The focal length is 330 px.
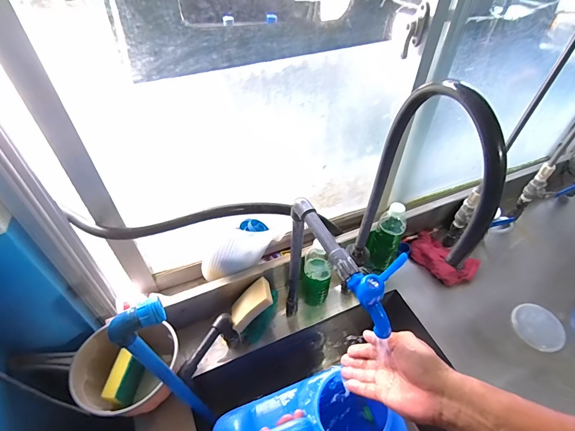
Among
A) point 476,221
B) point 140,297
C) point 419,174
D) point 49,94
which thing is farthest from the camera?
point 419,174

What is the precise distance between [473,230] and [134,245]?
2.075 ft

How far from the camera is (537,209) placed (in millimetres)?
1082

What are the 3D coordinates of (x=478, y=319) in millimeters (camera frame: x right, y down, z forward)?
(433, 237, 751)

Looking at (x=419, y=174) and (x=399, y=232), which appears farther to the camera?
(x=419, y=174)

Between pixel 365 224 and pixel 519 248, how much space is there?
57.2 cm

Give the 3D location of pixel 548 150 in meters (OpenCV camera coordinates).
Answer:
(0.844, -0.209, 1.076)

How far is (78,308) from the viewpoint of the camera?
0.617 meters

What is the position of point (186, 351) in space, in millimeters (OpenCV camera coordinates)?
(-220, 297, 729)

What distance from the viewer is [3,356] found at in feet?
1.933

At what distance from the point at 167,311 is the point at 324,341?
1.691 ft

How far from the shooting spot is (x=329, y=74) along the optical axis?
639 mm

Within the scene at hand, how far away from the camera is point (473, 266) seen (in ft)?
2.734

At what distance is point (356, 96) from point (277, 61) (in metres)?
0.207

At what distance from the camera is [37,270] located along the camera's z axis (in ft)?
1.727

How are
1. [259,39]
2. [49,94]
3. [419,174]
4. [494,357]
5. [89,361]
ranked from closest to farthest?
[49,94] → [259,39] → [89,361] → [494,357] → [419,174]

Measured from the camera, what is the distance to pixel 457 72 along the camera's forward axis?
2.304 ft

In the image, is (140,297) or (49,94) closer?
(49,94)

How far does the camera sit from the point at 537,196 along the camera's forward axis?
86.7 cm

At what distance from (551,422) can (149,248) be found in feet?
2.406

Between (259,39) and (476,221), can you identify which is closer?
(476,221)

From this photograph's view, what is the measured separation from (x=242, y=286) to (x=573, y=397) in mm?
716

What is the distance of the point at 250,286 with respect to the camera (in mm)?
730
